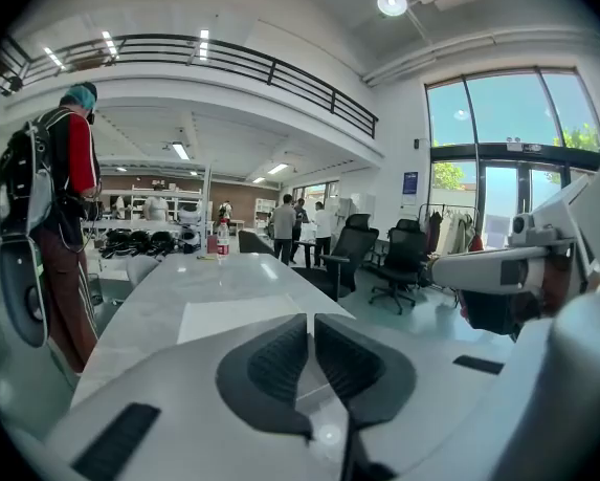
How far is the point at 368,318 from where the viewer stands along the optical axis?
157.6cm

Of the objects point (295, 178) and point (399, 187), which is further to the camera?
point (295, 178)

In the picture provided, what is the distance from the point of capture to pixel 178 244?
186.2cm

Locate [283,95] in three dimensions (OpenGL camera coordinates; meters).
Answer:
(-0.266, 2.074, -1.787)

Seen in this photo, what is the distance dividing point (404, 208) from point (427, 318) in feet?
6.658

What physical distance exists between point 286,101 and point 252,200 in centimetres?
390.9

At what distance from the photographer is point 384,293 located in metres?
2.051

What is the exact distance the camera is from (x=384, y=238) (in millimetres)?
3054

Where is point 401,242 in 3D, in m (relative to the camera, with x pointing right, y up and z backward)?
(1.416, -0.033, -1.963)

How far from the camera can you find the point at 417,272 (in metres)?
1.707

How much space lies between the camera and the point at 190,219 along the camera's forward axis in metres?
1.768

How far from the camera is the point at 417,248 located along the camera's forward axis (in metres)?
1.786

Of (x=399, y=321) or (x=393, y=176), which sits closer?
(x=399, y=321)

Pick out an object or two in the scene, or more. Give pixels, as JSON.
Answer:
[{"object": "lid", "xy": [223, 221]}]

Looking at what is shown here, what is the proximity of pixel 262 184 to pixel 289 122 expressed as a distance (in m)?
3.638

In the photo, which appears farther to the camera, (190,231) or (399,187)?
(399,187)

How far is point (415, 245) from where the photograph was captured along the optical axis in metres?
1.821

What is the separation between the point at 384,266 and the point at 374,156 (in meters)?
2.417
